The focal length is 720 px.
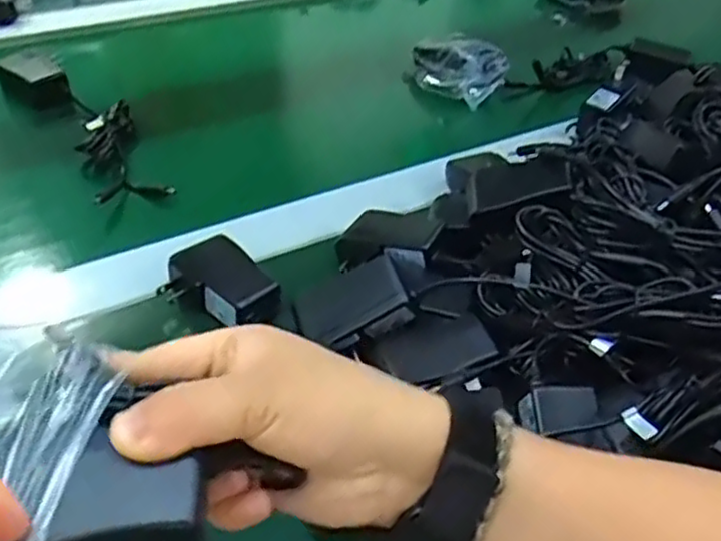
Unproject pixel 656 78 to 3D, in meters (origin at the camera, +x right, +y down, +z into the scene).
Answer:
(0.325, -0.210, 0.797)

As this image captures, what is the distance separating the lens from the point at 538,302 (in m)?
0.426

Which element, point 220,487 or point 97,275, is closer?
point 220,487

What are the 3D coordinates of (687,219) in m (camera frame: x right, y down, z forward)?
(0.205, -0.032, 0.454)

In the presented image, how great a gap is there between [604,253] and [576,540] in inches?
7.45

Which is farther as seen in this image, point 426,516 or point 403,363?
point 403,363

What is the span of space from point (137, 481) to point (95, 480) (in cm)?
1.3

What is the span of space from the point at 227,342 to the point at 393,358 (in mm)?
168

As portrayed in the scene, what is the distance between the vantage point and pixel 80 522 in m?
0.220

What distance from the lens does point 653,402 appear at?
379 millimetres

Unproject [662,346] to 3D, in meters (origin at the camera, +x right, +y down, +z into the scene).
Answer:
(0.168, 0.042, 0.402)

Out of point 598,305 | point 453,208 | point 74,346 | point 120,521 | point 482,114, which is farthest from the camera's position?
point 482,114

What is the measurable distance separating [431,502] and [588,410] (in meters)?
0.157

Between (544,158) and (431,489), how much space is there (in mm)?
298

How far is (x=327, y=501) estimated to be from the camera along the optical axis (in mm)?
266

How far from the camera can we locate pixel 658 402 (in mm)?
377

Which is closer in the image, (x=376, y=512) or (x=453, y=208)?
(x=376, y=512)

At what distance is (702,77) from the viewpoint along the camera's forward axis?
2.099ft

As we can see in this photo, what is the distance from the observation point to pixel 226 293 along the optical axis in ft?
1.505

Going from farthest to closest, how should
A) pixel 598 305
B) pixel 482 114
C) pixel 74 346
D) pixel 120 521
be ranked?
pixel 482 114, pixel 598 305, pixel 74 346, pixel 120 521

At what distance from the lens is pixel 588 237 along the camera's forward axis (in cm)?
42.3

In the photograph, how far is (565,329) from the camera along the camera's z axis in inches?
15.80

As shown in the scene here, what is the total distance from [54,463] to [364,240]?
303 millimetres
